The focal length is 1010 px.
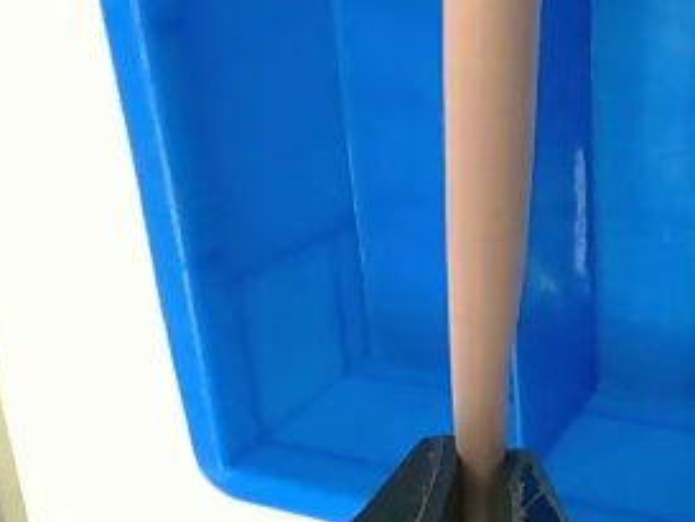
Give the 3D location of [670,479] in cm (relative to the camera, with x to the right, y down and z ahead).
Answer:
(8.4, 5.7, 25.0)

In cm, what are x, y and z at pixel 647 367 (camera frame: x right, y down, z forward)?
(9.0, 3.2, 29.2)

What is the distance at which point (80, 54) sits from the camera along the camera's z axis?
380 millimetres

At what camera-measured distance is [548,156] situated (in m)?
0.274

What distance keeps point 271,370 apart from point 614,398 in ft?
0.340

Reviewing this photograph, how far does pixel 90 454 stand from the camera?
0.456m

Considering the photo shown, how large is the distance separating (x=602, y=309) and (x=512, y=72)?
7.88 inches

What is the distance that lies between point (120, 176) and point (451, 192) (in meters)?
0.290

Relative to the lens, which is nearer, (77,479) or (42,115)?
(42,115)

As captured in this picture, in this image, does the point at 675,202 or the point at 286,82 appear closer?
the point at 675,202

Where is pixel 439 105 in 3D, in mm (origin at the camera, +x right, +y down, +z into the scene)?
(28, -46, 304)

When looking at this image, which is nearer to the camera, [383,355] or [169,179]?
[169,179]

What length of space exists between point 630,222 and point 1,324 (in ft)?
0.952

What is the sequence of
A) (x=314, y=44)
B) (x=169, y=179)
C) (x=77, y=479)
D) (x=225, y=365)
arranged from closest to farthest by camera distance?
(x=169, y=179)
(x=225, y=365)
(x=314, y=44)
(x=77, y=479)

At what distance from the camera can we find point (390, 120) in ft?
1.031

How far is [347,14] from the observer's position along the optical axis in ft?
1.019

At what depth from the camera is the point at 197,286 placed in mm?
273

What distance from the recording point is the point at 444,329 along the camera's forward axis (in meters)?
0.328

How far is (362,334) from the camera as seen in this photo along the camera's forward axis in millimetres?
342

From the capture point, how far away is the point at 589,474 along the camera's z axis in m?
0.258

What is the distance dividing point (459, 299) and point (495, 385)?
13 millimetres

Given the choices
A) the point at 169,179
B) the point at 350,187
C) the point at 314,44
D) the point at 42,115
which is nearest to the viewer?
the point at 169,179

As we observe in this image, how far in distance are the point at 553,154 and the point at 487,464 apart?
16.0 centimetres
